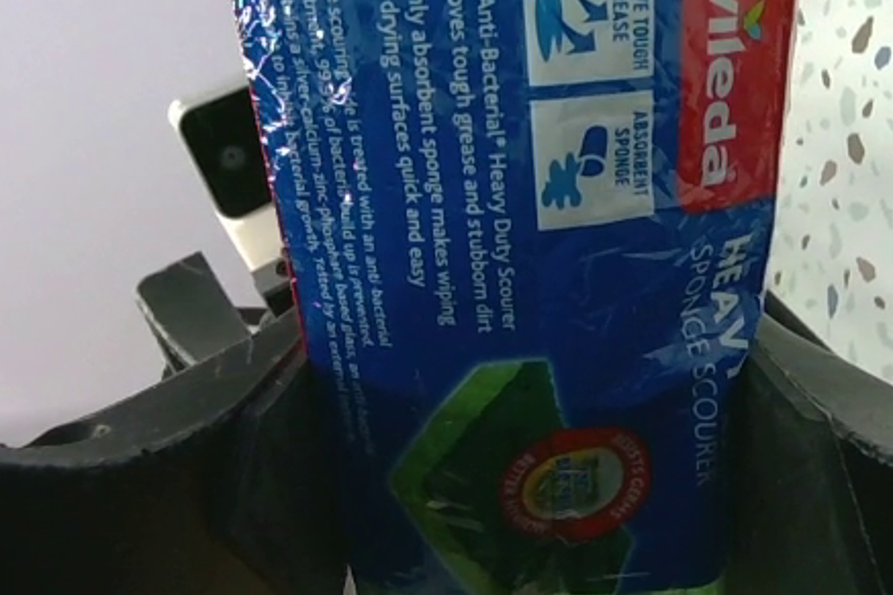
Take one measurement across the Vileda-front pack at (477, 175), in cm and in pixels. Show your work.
Physical size ≈ 5.6 cm
Opposite edges: (272, 175), (775, 175)
Size in pixels = 775 - 272 = 503 px
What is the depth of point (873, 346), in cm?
46.6
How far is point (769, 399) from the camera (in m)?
0.088
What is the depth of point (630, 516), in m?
0.103
